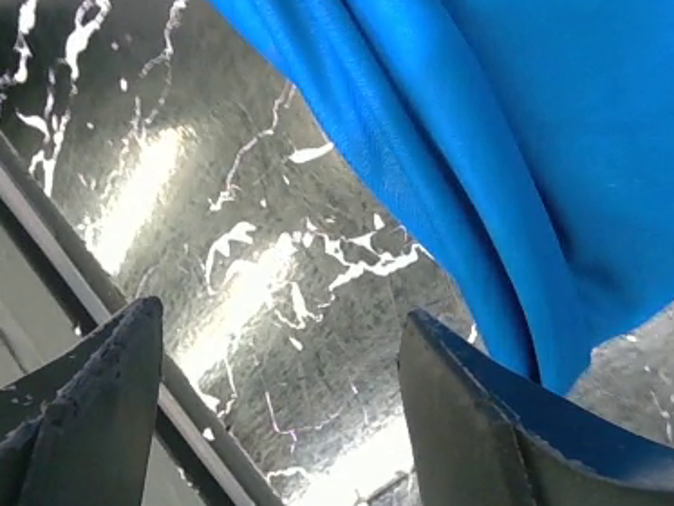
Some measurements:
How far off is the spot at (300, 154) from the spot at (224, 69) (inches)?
1.6 inches
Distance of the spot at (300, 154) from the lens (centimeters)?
23.5 centimeters
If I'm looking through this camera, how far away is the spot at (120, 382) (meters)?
0.112 meters
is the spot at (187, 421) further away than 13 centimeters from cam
Yes
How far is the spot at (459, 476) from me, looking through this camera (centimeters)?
9.9 centimeters
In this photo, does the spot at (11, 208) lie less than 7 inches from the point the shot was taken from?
No
